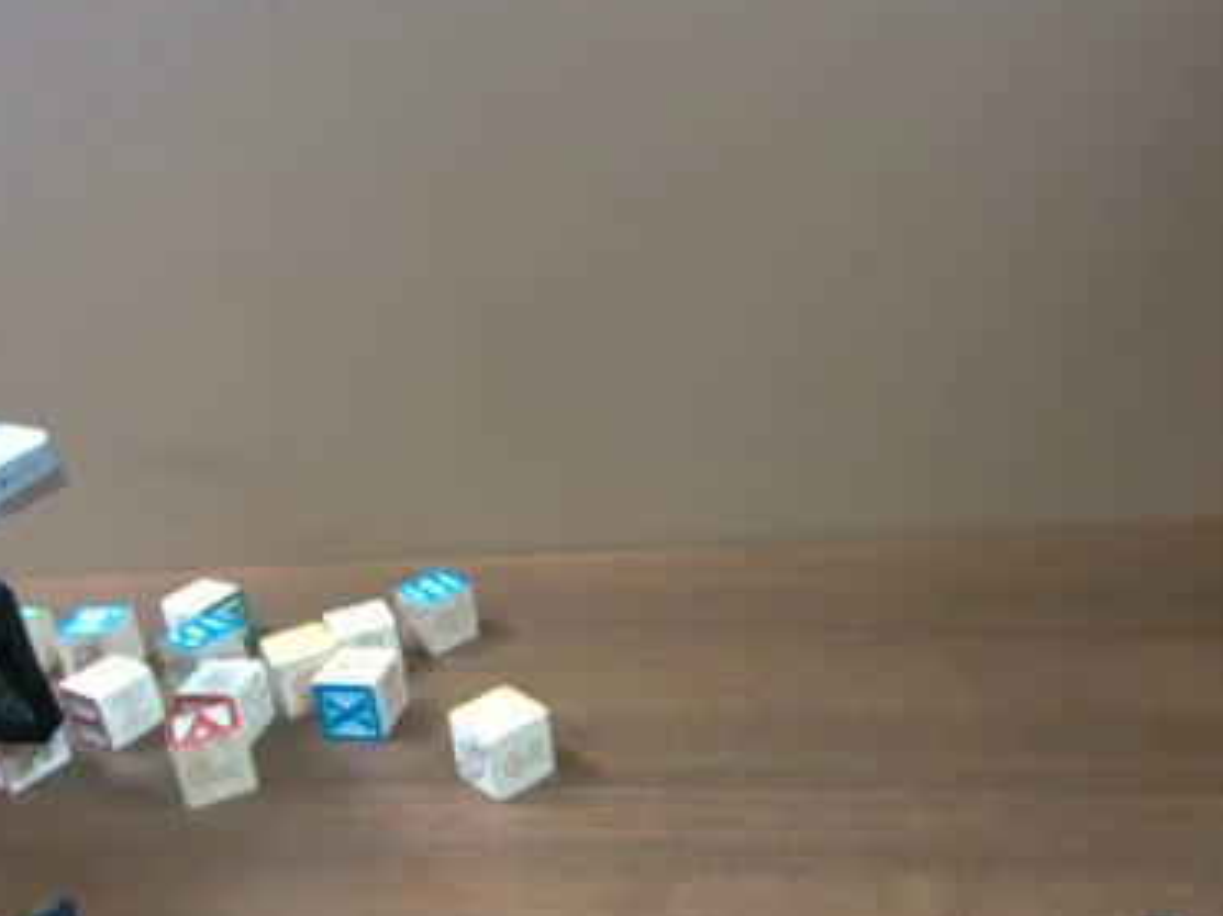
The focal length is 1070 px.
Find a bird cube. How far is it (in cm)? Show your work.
Position in the image: (110, 693)
Edges: (72, 723), (152, 683)
Span in the image = √((152 − 72)² + (723 − 683)²) = 89 px
True span ≈ 4.1 cm
Depth = focal length × true span / span in the image = 1070 × 4.1 / 89 = 49.3 cm
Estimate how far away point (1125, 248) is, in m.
0.536
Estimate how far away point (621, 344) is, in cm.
58.4
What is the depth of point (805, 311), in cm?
56.6
